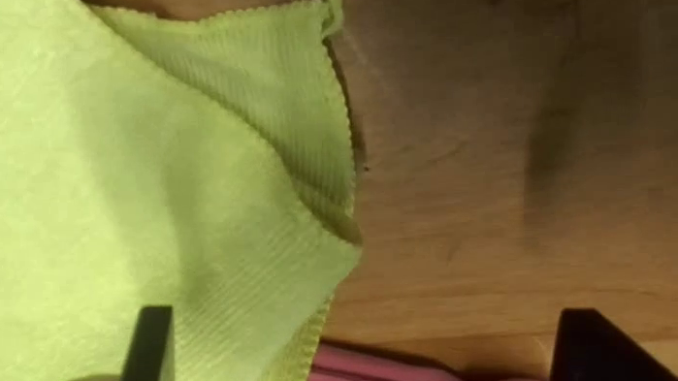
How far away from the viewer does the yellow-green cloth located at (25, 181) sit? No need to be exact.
18 centimeters or so.
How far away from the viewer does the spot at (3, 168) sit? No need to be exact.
17 centimeters or so.
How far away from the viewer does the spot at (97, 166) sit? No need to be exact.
17 centimeters or so.
